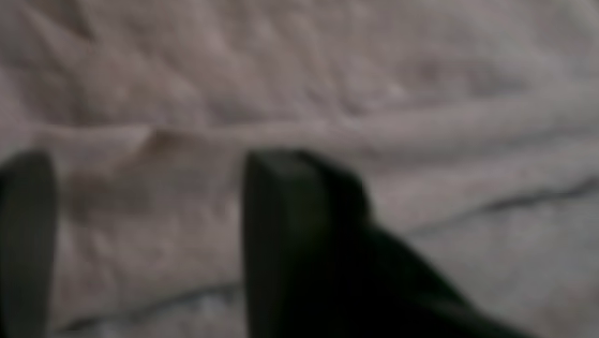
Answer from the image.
Q1. Seen from the camera, which is farther off, point (x=231, y=223) or point (x=342, y=31)?
A1. point (x=342, y=31)

Q2. Could you check if point (x=77, y=272) is closer to the camera than 60 mm? Answer yes or no.
A2. no

Q3. Range to point (x=193, y=316) (mm)? A rough figure will do.
A3. 180

